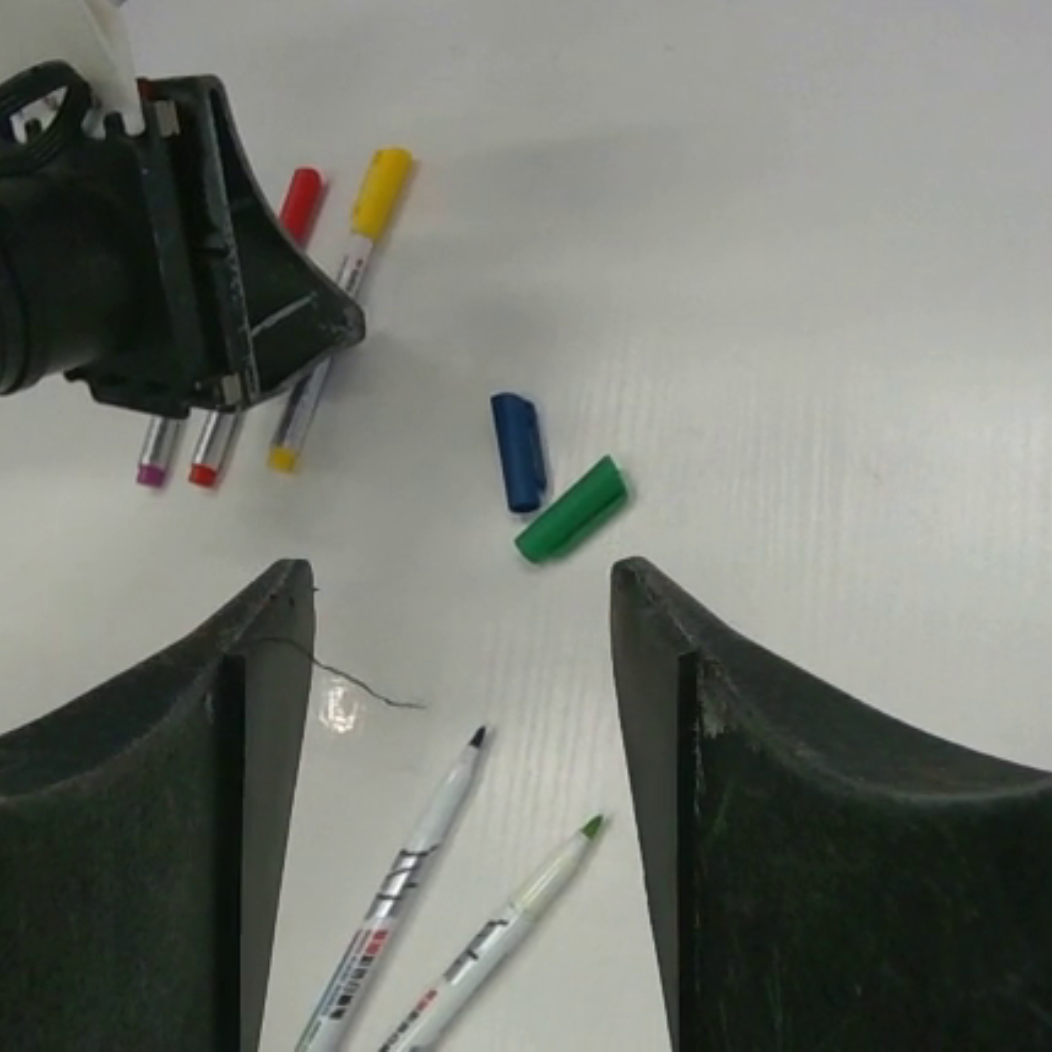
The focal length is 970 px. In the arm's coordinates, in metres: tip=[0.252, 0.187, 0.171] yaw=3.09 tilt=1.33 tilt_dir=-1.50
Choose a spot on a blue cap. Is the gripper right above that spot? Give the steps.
Blue cap: at (518, 437)
Going straight down, the gripper lands at: (704, 722)
Offset right in the image ≈ -0.050 m
Offset up in the image ≈ 0.097 m
Image right, in the arm's axes = (cos(yaw), sin(yaw)) = (cos(3.09), sin(3.09)) = (-0.999, 0.052)
Image up, in the arm's axes = (-sin(yaw), cos(yaw)) = (-0.052, -0.999)
Move = offset right × image right + offset up × image up = -0.050 × (-0.999, 0.052) + 0.097 × (-0.052, -0.999) = (0.045, -0.100) m
Target = tip + move = (0.252, 0.187) + (0.045, -0.100) = (0.297, 0.087) m
Distance to move = √(0.045² + (-0.100)²) = 0.110 m
Lined up (within 0.02 m)? 0.110 ≥ 0.02, so no
